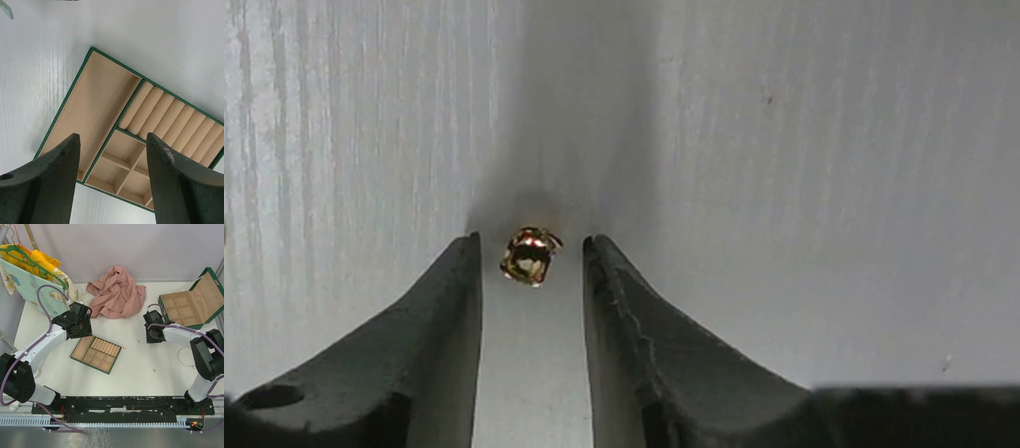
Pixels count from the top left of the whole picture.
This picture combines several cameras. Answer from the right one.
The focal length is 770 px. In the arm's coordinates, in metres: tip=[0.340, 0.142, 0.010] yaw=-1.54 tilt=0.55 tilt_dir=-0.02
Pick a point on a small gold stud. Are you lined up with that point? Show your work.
Small gold stud: at (528, 253)
Going straight down, the gripper lands at: (530, 249)
Offset right in the picture ~ -0.001 m
Offset up in the picture ~ -0.001 m
Picture right, in the arm's axes = (cos(yaw), sin(yaw)) = (cos(-1.54), sin(-1.54)) = (0.031, -1.000)
Picture up, in the arm's axes = (-sin(yaw), cos(yaw)) = (1.000, 0.031)
Move = offset right * picture right + offset up * picture up = -0.001 * (0.031, -1.000) + (-0.001) * (1.000, 0.031) = (-0.001, 0.001) m
Goal = tip + move = (0.340, 0.142) + (-0.001, 0.001) = (0.339, 0.143) m
Distance to move = sqrt((-0.001)**2 + 0.001**2) = 0.001 m
Lined up (within 0.02 m)? 0.001 < 0.02, so yes
